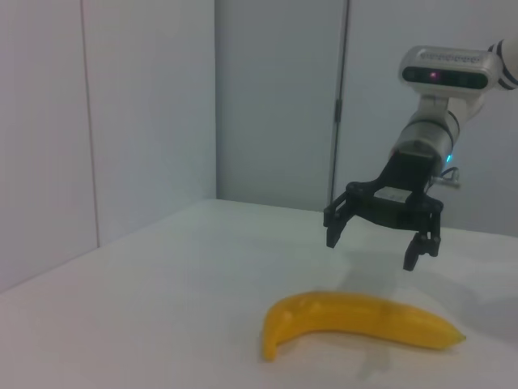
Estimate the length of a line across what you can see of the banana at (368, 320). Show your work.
Actual size: about 17.7 cm
Edge pixels: (262, 328), (439, 316)
Size in pixels = sqrt((439 - 262)^2 + (328 - 316)^2) = 177 px
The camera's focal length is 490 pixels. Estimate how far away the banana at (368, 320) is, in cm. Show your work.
Distance = focal length * actual size / size in pixels = 490 * 17.7 / 177 = 49.0 cm
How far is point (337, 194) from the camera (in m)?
0.975
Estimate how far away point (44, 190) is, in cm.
62.2
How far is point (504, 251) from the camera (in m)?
0.764
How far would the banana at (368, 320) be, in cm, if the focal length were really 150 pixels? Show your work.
Distance = focal length * actual size / size in pixels = 150 * 17.7 / 177 = 15.0 cm
